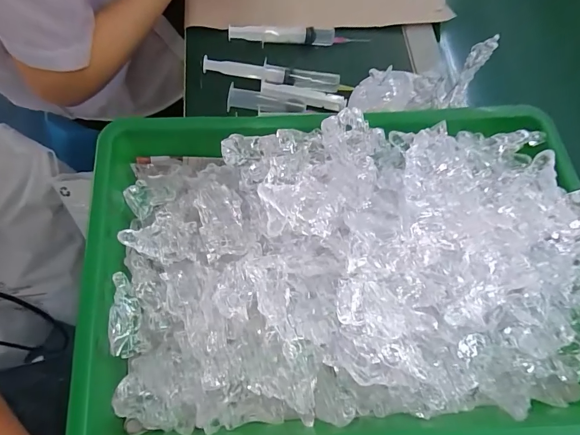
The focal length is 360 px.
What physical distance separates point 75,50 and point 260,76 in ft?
0.71

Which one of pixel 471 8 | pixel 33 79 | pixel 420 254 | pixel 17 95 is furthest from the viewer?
pixel 471 8

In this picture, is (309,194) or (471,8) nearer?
(309,194)

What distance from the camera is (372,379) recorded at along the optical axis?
25.6 centimetres

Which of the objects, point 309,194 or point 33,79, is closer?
point 309,194

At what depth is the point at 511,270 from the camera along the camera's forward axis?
0.945ft

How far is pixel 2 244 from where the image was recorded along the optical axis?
2.321 feet

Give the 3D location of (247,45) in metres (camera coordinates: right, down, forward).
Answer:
(-0.059, -0.232, 0.478)

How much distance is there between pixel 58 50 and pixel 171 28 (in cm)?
29.9

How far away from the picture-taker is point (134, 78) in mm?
537

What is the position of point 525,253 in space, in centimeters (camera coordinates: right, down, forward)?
(17.2, 2.6, 28.2)

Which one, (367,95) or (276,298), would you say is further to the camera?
(367,95)

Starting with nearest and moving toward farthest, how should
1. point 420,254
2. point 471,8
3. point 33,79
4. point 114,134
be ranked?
point 420,254 < point 114,134 < point 33,79 < point 471,8

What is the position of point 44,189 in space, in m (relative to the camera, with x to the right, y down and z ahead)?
(-0.449, -0.051, 0.608)

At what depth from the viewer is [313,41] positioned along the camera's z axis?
475 millimetres

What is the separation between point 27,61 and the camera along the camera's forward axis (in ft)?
1.20

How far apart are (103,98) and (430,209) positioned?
53.2 centimetres

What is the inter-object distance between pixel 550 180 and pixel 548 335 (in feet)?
0.38

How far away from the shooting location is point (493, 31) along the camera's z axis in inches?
34.87

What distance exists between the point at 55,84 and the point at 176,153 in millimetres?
205

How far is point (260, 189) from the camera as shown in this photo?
10.41 inches

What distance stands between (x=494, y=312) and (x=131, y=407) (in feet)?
0.94

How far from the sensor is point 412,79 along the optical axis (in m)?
0.46
